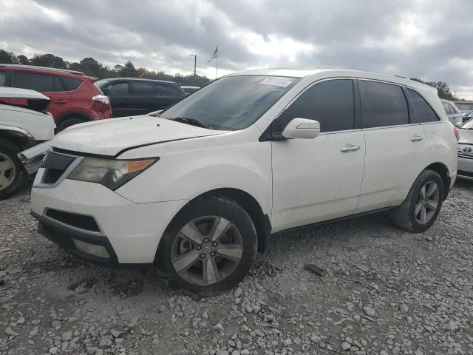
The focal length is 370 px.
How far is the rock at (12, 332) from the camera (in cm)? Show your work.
Edges: (6, 327), (17, 336)
Real size ≈ 8.1 cm
Size in the image = √((17 − 6)² + (336 − 327)²) = 14 px
Depth = focal length × real size ÷ size in the image = 370 × 8.1 ÷ 14 = 214.1 cm
